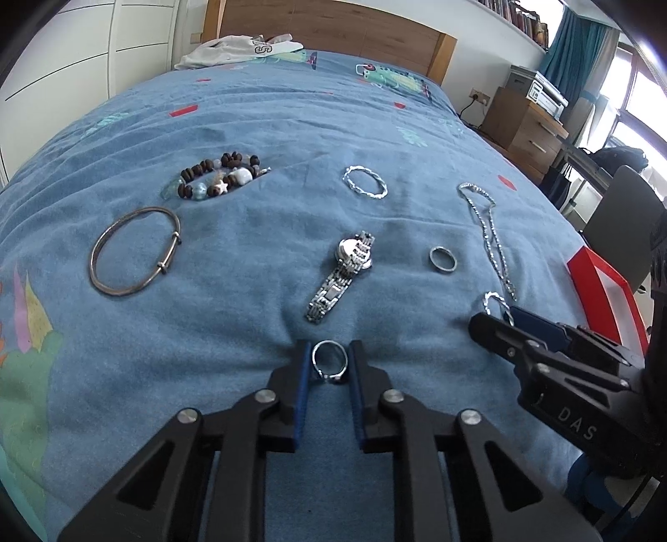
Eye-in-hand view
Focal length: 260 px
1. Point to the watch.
(344,275)
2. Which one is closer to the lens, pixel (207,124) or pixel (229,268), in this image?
Pixel (229,268).
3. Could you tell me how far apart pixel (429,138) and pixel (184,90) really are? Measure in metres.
0.509 m.
